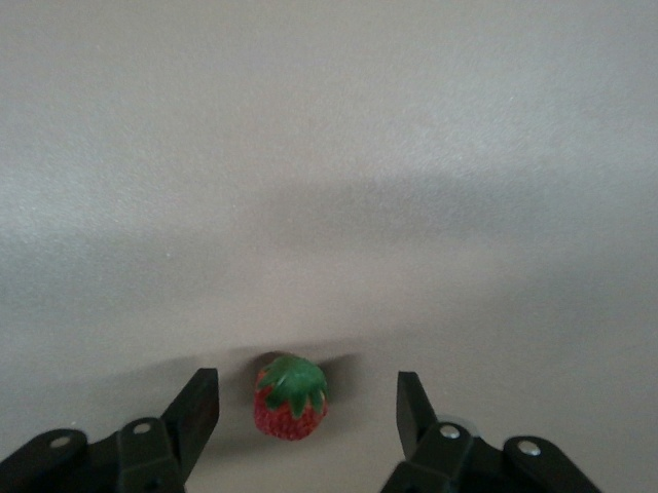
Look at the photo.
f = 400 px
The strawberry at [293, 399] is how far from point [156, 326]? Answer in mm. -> 65 millimeters
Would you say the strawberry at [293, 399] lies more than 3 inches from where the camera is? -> yes
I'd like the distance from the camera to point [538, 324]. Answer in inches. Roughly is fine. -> 8 inches
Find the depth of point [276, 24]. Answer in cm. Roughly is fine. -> 16 centimeters
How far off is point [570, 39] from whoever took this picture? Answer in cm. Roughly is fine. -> 18 centimeters
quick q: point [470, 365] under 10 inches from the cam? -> yes
